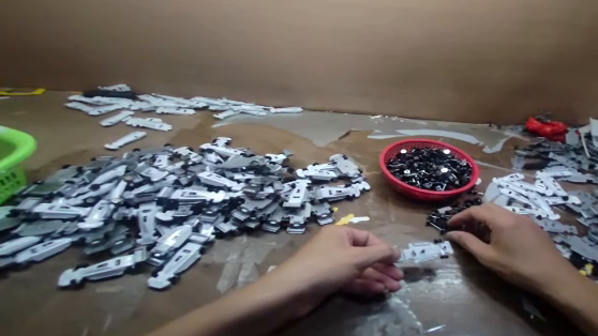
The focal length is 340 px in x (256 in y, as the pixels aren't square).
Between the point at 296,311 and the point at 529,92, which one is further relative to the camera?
the point at 529,92

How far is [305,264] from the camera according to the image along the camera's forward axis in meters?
0.29

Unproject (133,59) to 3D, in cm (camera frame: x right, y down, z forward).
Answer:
(-30.3, -27.5, 70.1)

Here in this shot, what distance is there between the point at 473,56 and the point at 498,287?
1.472 ft

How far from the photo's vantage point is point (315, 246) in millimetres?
318

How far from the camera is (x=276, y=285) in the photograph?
280 millimetres

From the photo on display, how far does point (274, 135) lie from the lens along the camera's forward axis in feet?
1.98

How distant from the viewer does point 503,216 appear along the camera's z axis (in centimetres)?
32.6

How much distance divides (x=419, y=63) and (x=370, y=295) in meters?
0.45

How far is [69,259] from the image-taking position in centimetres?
42.3

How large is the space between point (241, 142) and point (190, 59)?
0.25 metres

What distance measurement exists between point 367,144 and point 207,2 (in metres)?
0.41

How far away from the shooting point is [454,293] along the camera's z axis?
1.108 ft

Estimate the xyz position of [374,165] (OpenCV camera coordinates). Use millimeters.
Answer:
(117, -5, 520)

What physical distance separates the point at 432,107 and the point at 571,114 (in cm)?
30.1

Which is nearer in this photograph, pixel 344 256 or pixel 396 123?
pixel 344 256

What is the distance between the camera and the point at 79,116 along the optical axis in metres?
0.66

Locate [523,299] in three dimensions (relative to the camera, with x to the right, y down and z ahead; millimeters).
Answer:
(226, 180, 323)

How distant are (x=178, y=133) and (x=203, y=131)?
0.04 metres

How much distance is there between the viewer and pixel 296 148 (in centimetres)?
56.3
